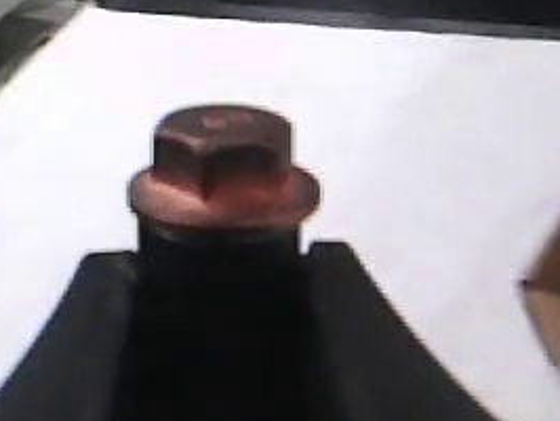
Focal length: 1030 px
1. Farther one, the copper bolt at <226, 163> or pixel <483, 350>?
pixel <483, 350>
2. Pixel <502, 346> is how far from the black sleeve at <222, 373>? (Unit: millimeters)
371
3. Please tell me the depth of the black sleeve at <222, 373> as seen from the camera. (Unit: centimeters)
11.1
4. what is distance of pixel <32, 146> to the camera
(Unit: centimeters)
75.0
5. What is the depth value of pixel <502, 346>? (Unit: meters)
0.466
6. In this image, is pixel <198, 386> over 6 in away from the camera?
no
